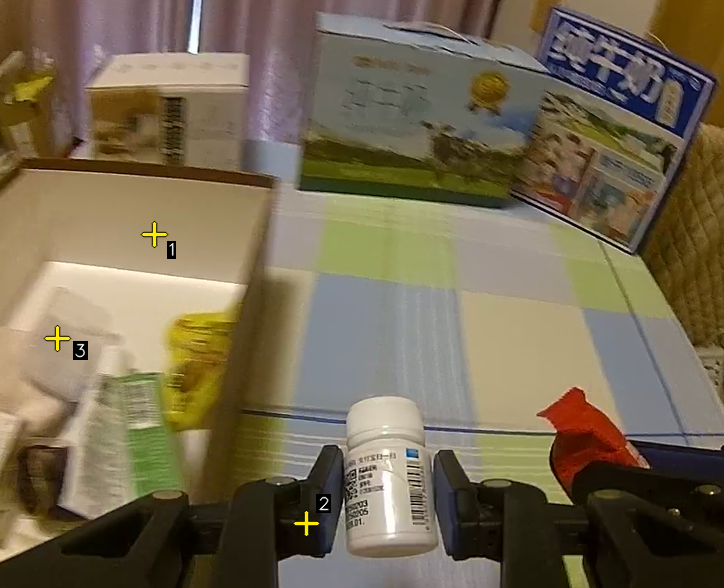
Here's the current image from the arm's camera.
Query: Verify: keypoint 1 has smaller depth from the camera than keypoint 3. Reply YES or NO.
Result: NO
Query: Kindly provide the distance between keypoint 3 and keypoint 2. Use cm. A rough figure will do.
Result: Looks like 35 cm.
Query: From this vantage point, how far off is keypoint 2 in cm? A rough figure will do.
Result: About 10 cm from the camera.
